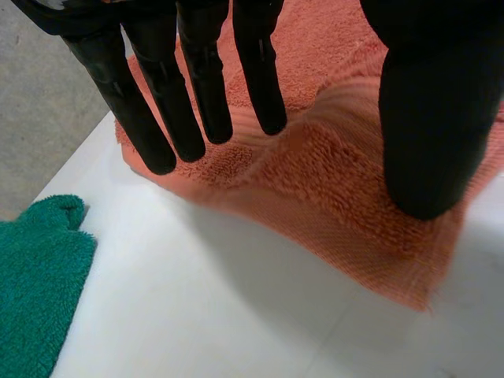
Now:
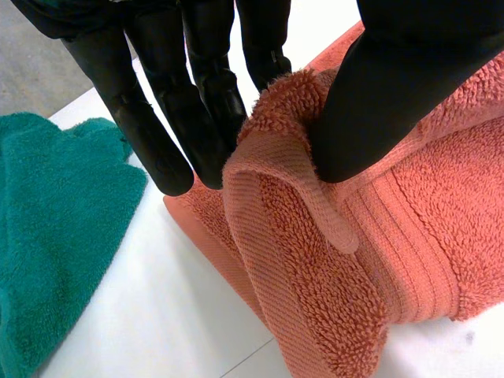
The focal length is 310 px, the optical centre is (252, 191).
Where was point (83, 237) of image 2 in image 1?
[12, 341]
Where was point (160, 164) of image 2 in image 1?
moved
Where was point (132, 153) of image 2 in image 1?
[83, 220]
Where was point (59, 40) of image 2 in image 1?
[6, 138]
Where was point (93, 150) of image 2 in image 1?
[27, 228]
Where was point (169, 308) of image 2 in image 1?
out of view
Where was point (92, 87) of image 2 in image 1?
[54, 175]
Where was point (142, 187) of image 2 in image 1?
[87, 252]
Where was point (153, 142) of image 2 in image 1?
moved
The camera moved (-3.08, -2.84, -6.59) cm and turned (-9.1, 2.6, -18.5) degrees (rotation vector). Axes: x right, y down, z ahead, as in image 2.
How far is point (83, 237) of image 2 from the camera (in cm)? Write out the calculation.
In image 1: (12, 341)
Lens distortion: small
Without the rotation = (12, 341) rotated by (9.1, -2.6, 18.5) degrees = (-28, 206)
Parallax in x = -28 − 83 = -111 px
Pixels from centre = -28 − 252 = -280 px
Depth = (focal length × move right − pixels from centre × move ahead) ÷ parallax = (310 × (-3.08) − (-280) × (-6.59)) ÷ (-111) = (-954.8 − 1845.2) ÷ (-111) = -2800 ÷ (-111) = 25.2 cm
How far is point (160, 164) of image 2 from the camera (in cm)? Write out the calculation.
In image 1: it moved, so can't triangulate
Depth by eye ≈ 11.9 cm
